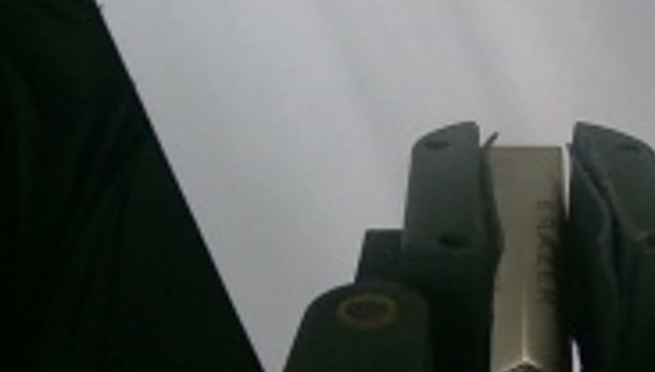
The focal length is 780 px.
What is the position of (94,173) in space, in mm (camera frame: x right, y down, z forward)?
(-132, -8, 483)

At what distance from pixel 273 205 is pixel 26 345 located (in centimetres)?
20.6

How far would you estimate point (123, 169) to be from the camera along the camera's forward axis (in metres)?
0.481

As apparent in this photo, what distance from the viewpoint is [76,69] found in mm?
479

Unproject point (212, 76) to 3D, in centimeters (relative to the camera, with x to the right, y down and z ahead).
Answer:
(-4.8, -4.8, 35.2)

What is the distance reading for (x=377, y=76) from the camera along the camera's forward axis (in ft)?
1.081

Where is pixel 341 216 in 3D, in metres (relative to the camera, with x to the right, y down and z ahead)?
(0.008, 0.013, 0.338)

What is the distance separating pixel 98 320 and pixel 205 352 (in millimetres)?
67

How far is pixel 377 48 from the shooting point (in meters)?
0.329

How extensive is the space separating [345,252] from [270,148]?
0.182 feet

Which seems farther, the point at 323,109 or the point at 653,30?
the point at 323,109

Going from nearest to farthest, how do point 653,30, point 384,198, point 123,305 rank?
1. point 653,30
2. point 384,198
3. point 123,305

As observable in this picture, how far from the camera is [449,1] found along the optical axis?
318mm

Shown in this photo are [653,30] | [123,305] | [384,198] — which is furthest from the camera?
[123,305]

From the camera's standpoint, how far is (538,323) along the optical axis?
0.084 meters

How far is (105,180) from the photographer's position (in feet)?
1.580

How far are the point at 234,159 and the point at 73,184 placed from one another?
0.165 metres

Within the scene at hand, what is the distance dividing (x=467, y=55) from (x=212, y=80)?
0.112m

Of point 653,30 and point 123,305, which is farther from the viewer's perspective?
point 123,305

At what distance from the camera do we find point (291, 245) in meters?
0.346

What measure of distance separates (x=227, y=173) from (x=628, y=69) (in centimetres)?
17.7

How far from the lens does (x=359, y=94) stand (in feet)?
1.091
